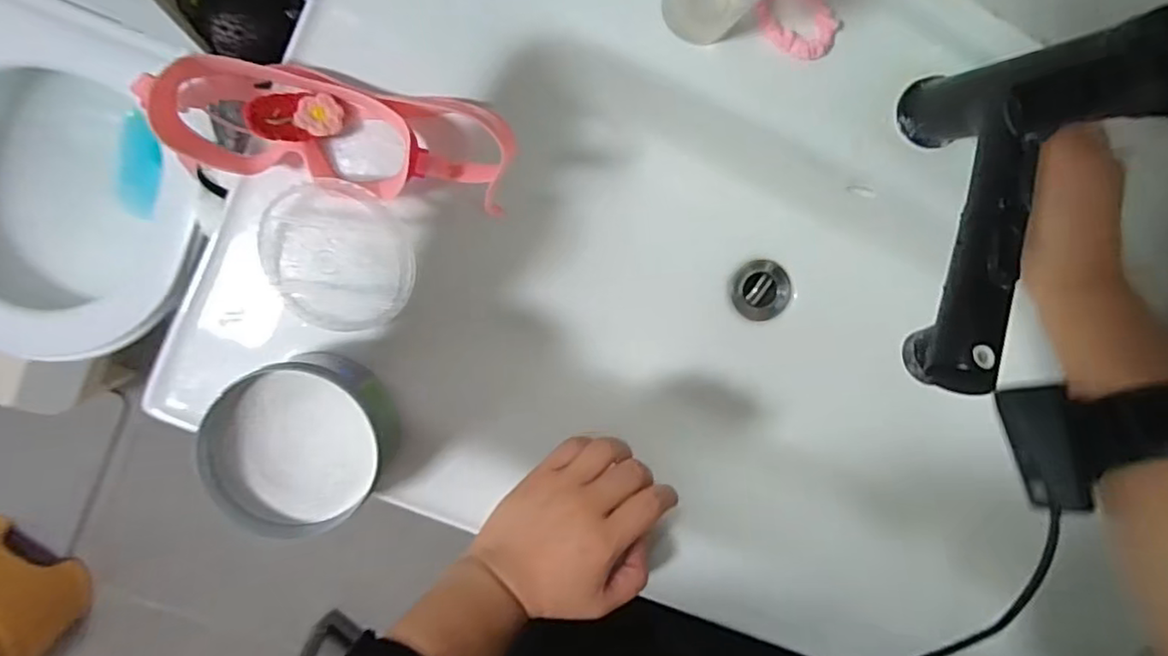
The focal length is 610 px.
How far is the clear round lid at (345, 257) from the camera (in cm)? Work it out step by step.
Opposite edges: (259, 257), (415, 257)
Physical size ≈ 10.0 cm
Apparent size = 415 - 259 = 156 px
Distance from the camera = focal length * physical size / apparent size = 610 * 10.0 / 156 = 39.1 cm
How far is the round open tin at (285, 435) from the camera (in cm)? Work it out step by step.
Opposite edges: (196, 445), (397, 445)
Physical size ≈ 12.6 cm
Apparent size = 397 - 196 = 201 px
Distance from the camera = focal length * physical size / apparent size = 610 * 12.6 / 201 = 38.2 cm
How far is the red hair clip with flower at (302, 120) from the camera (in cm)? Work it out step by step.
Opposite edges: (244, 117), (348, 117)
Physical size ≈ 6.3 cm
Apparent size = 348 - 244 = 104 px
Distance from the camera = focal length * physical size / apparent size = 610 * 6.3 / 104 = 37.0 cm
